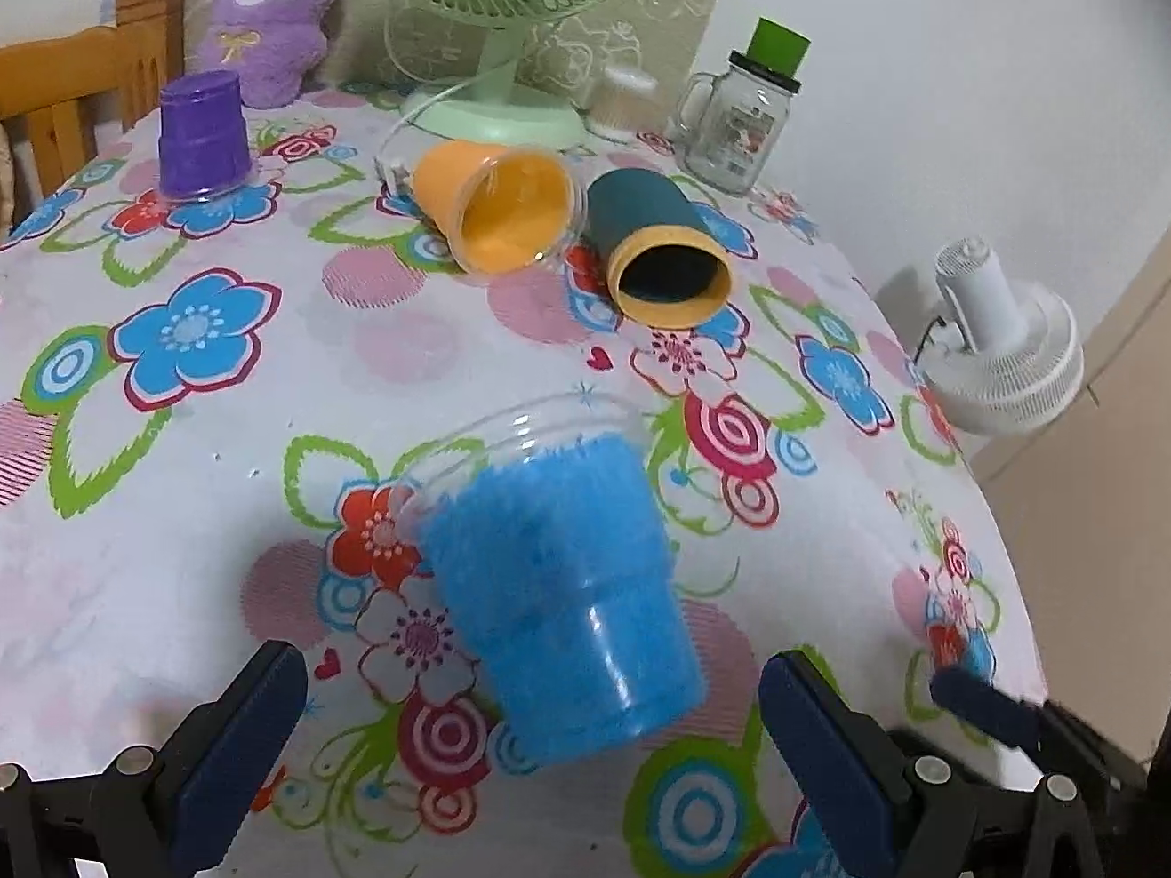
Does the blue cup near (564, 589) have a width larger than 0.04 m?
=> Yes
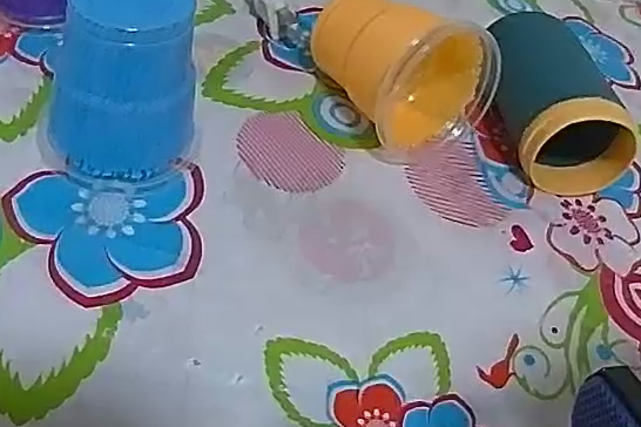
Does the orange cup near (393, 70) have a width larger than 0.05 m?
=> Yes
